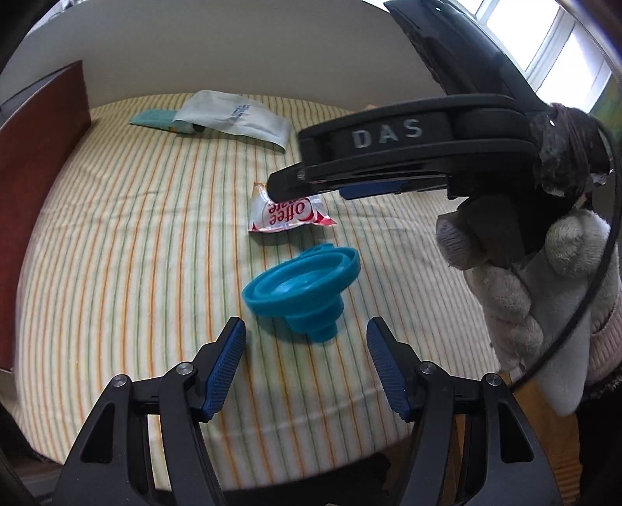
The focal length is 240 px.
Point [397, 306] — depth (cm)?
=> The camera is 14.8 cm from point [397, 306].
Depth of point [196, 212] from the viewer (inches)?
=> Point [196, 212] sits about 5.6 in away.
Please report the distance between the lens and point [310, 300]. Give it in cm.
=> 10.0 cm.
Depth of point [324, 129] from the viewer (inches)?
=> Approximately 2.6 in.
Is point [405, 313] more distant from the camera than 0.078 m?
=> yes
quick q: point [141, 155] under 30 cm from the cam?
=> yes
